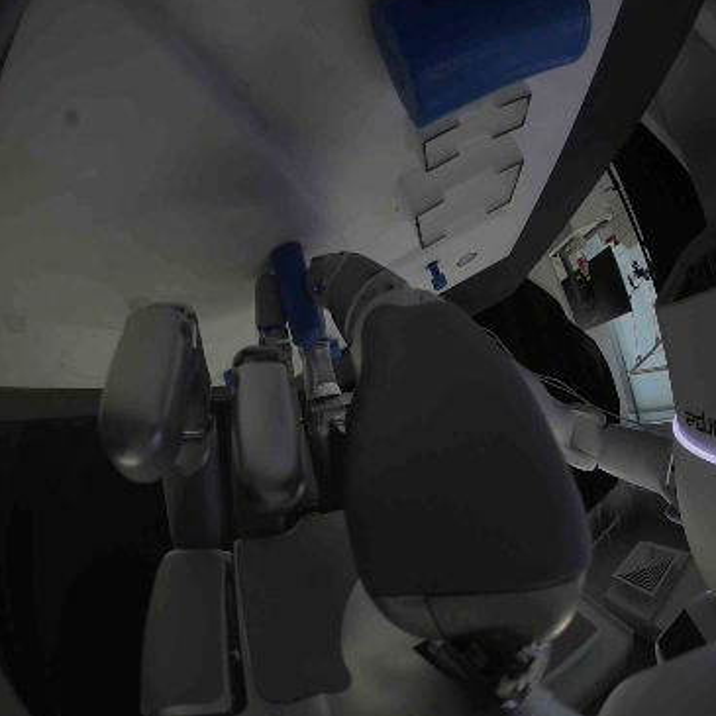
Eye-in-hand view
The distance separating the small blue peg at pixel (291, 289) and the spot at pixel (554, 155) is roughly 8.1 inches.
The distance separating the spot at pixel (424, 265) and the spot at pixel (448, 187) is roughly 4.2 inches.
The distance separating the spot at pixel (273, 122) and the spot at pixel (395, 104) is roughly 1.9 inches.
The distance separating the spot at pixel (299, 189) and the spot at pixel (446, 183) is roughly 2.9 inches.
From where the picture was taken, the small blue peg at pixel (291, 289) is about 4.6 inches away.
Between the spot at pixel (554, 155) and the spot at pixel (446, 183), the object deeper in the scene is the spot at pixel (554, 155).
